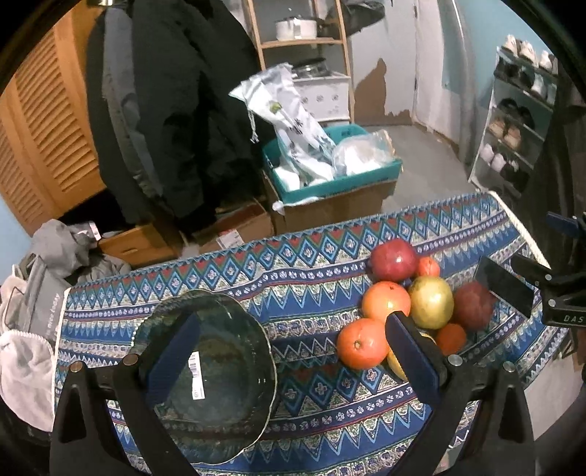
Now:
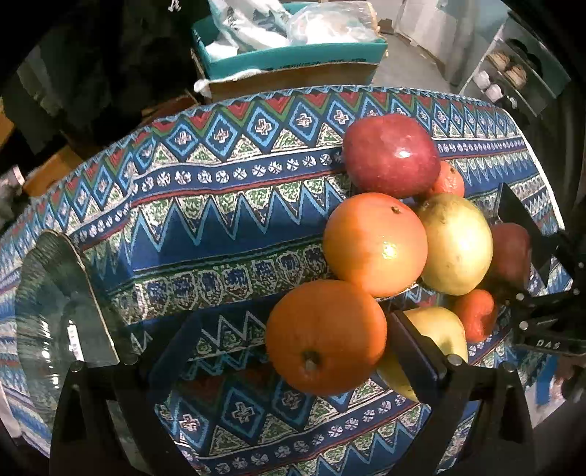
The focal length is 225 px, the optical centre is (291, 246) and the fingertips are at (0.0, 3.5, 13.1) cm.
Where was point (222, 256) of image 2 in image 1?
[314, 313]
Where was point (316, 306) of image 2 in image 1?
[359, 324]
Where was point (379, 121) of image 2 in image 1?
[386, 246]
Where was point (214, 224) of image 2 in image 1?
[309, 298]
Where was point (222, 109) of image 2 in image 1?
[307, 236]
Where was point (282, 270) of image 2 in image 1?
[342, 320]
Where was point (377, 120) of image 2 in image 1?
[385, 245]
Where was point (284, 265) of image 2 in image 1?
[343, 318]
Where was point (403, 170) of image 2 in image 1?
[396, 269]
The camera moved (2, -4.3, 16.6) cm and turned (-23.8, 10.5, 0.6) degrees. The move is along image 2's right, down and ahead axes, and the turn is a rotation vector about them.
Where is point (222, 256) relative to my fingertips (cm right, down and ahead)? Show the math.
Match in image 1: (314, 313)
Lens distortion: too large to triangulate
Depth ~ 14.1 cm
Right of the camera = (x - centre x) * depth / focal length = (222 - 291) * 14.1 / 225 = -4.3 cm
Down from the camera = (y - centre y) * depth / focal length = (256 - 246) * 14.1 / 225 = 0.6 cm
From the fingertips = (right, down, depth) - fingertips = (-4.3, 0.6, 14.1) - (0.0, 3.5, 13.1) = (-4.3, -2.9, 1.0) cm
Between the fingers? no
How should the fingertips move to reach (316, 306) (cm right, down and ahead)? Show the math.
Match in image 1: (359, 324)
Lens distortion: too large to triangulate
Depth ~ 9.6 cm
Right of the camera = (x - centre x) * depth / focal length = (316 - 291) * 9.6 / 225 = 1.1 cm
Down from the camera = (y - centre y) * depth / focal length = (306 - 246) * 9.6 / 225 = 2.6 cm
From the fingertips = (right, down, depth) - fingertips = (1.1, 2.6, 9.6) - (0.0, 3.5, 13.1) = (1.1, -0.9, -3.5) cm
Between the fingers? maybe
